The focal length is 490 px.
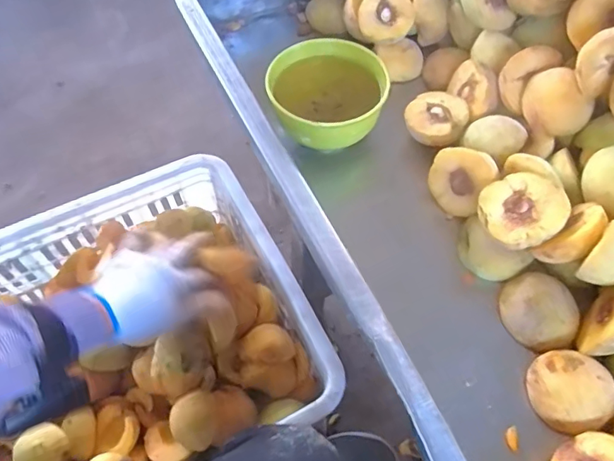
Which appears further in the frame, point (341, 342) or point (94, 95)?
point (94, 95)

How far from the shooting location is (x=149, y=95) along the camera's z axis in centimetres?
101.6

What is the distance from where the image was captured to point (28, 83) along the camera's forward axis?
3.437 feet

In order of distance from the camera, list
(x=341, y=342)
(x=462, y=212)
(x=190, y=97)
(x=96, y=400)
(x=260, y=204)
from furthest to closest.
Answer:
1. (x=190, y=97)
2. (x=260, y=204)
3. (x=341, y=342)
4. (x=96, y=400)
5. (x=462, y=212)

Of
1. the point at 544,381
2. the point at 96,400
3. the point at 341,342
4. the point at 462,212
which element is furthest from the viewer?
the point at 341,342

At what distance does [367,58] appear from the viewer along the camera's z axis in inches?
17.88

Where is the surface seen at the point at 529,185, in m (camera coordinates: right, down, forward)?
(0.171, -0.034, 0.377)

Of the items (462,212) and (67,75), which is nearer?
(462,212)

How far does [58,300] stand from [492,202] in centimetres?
37.4

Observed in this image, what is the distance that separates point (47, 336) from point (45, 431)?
179mm

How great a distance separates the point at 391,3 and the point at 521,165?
0.220m

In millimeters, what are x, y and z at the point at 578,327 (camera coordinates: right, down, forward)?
(205, 73, 370)

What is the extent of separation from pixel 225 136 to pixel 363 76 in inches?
20.36

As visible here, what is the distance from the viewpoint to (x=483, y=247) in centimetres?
40.2

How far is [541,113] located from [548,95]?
0.015 meters

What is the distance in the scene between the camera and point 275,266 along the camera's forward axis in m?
0.544

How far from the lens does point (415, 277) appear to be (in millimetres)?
460

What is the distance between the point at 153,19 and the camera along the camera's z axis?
1241 millimetres

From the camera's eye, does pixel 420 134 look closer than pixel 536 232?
No

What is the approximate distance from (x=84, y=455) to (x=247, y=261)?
26.4cm

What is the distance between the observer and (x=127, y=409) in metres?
0.544

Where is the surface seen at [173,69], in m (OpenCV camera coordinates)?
(-0.287, -0.346, 1.055)

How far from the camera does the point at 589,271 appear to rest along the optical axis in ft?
1.159
